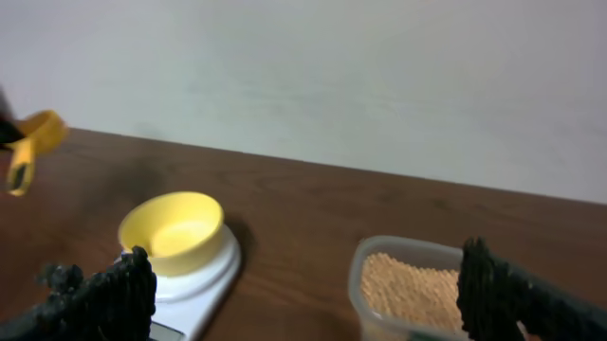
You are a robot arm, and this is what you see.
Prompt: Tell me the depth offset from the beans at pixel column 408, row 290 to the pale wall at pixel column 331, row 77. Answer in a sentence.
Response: Taking the beans at pixel column 408, row 290 as the reference, the pale wall at pixel column 331, row 77 is farther away by 0.250m.

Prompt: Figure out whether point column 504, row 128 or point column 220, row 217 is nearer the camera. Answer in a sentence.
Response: Between point column 220, row 217 and point column 504, row 128, the one more in the foreground is point column 220, row 217.

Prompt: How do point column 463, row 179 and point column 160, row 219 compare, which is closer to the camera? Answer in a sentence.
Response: Comparing how far point column 463, row 179 and point column 160, row 219 are from the camera, the nearer is point column 160, row 219.

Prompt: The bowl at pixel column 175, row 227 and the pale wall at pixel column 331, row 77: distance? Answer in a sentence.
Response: The real-world distance between the bowl at pixel column 175, row 227 and the pale wall at pixel column 331, row 77 is approximately 0.373m.

